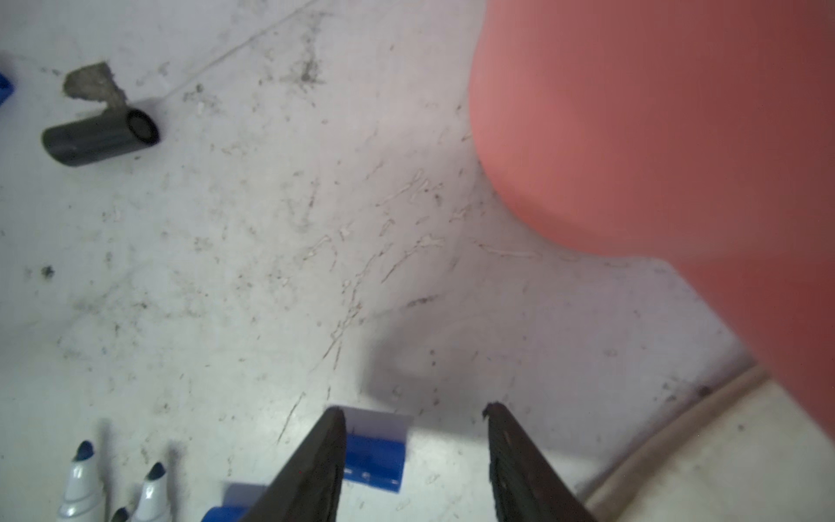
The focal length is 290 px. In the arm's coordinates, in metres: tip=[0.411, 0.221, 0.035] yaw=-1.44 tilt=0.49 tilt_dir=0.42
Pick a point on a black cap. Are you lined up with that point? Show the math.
Black cap: pixel (99, 135)
Spot straight below the gripper: (414, 400)
Offset right in the picture: about -0.112 m
Offset up in the picture: about 0.089 m
Picture right, in the arm's axes = (cos(yaw), sin(yaw)) = (cos(-1.44), sin(-1.44)) = (0.130, -0.991)
Picture up, in the arm's axes = (-sin(yaw), cos(yaw)) = (0.991, 0.130)
Move = offset right * picture right + offset up * picture up = -0.112 * (0.130, -0.991) + 0.089 * (0.991, 0.130) = (0.074, 0.123) m
Goal = tip + move = (0.411, 0.221) + (0.074, 0.123) = (0.485, 0.344) m
Distance to move = sqrt(0.074^2 + 0.123^2) = 0.144 m
Lined up (within 0.02 m)? 0.144 >= 0.02, so no
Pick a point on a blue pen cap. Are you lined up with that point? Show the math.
Blue pen cap: pixel (375, 456)
Spot straight below the gripper: (414, 400)
Offset right in the picture: about -0.014 m
Offset up in the picture: about -0.018 m
Picture right, in the arm's axes = (cos(yaw), sin(yaw)) = (cos(-1.44), sin(-1.44)) = (0.130, -0.991)
Picture up, in the arm's axes = (-sin(yaw), cos(yaw)) = (0.991, 0.130)
Move = offset right * picture right + offset up * picture up = -0.014 * (0.130, -0.991) + (-0.018) * (0.991, 0.130) = (-0.020, 0.012) m
Goal = tip + move = (0.411, 0.221) + (-0.020, 0.012) = (0.391, 0.233) m
Distance to move = sqrt((-0.020)^2 + 0.012^2) = 0.023 m
Lined up (within 0.02 m)? 0.023 >= 0.02, so no
